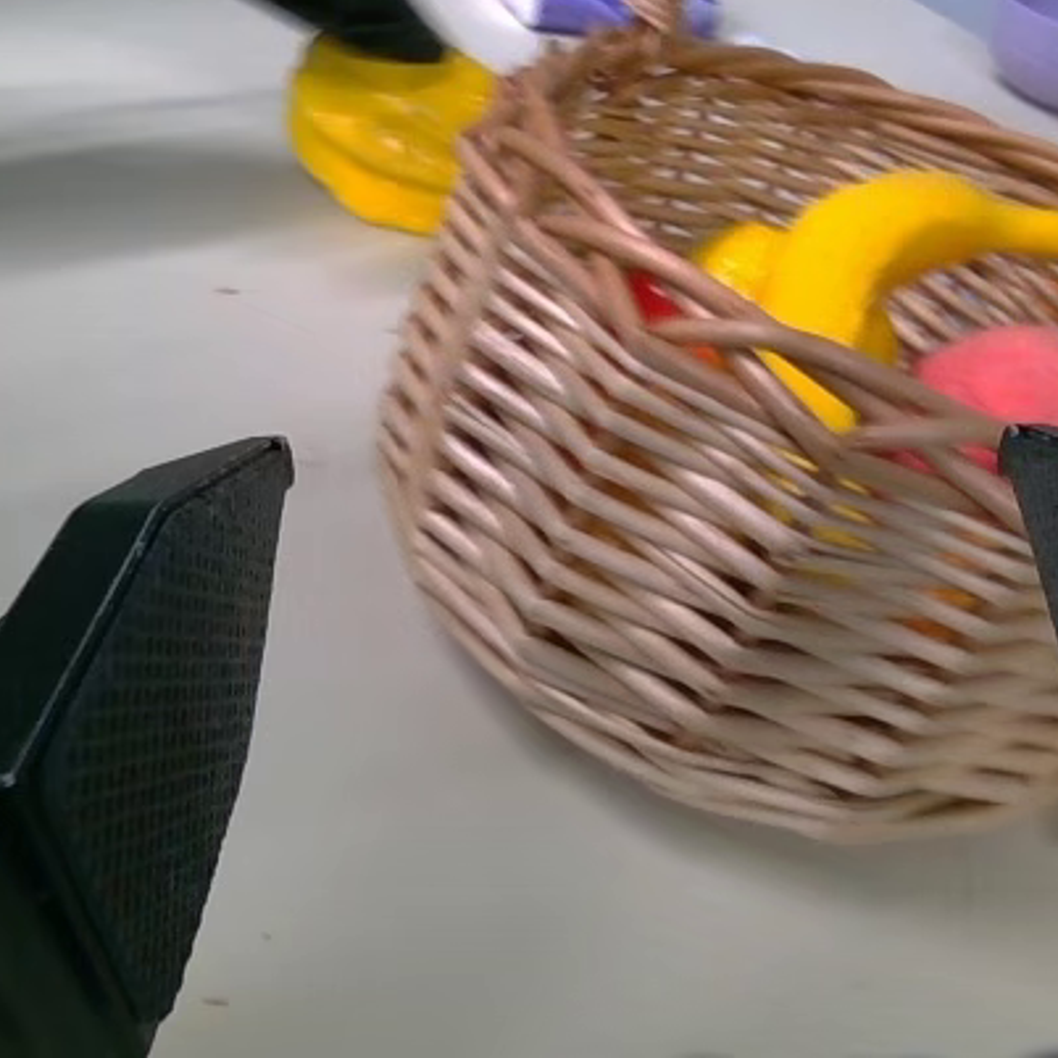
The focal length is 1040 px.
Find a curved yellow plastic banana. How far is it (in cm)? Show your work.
Position in the image: (375, 125)
Opposite edges: (345, 202), (401, 63)
Apparent size = √((401 - 345)² + (202 - 63)²) = 150 px
Actual size ≈ 5.2 cm
Depth = focal length · actual size / apparent size = 1040 · 5.2 / 150 = 36.1 cm
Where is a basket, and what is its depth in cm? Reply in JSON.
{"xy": [785, 622], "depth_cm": 17.9}
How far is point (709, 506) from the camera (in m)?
0.173
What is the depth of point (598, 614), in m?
0.196
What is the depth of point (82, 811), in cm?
6.0
